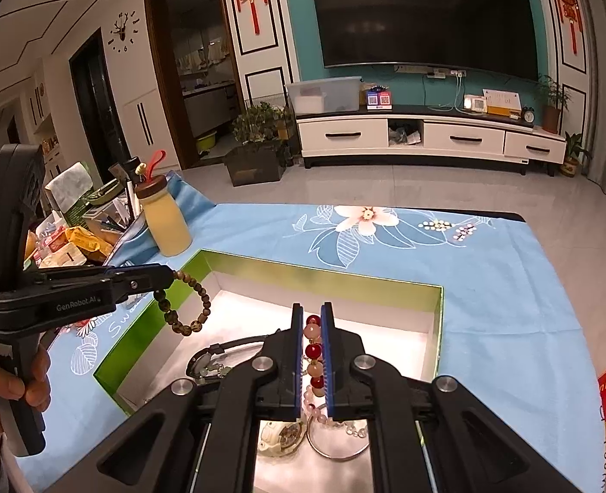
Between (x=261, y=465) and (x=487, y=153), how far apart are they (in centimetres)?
195.0

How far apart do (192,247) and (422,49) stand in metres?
1.891

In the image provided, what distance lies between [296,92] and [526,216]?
1.598 meters

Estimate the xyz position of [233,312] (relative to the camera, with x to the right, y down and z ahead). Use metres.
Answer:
(-0.087, 0.082, 0.317)

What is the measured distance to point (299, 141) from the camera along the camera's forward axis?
174.9cm

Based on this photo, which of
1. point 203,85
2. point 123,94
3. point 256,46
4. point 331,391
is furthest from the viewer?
point 203,85

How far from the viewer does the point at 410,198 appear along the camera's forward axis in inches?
53.00

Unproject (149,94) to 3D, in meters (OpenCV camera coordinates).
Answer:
(-1.585, -1.533, 2.032)

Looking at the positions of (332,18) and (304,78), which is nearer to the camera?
(332,18)

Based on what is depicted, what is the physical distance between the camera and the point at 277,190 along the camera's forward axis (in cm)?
166.5

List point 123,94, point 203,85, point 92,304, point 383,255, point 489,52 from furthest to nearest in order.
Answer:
point 203,85
point 123,94
point 489,52
point 383,255
point 92,304

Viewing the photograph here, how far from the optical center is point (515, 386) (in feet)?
0.547

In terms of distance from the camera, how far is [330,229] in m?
0.433

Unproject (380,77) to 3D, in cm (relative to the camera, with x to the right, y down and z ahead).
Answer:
(55.1, -122.0, 157.7)

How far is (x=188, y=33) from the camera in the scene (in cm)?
279.1

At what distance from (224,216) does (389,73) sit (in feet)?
5.716

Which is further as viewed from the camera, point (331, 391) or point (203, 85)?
point (203, 85)

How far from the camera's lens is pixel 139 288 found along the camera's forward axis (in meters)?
0.161

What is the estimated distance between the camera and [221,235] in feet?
1.556

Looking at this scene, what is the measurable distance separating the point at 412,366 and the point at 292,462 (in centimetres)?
14.2

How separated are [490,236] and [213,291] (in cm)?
42.5

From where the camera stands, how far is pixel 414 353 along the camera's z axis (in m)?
0.230

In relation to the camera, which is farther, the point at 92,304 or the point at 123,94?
the point at 123,94
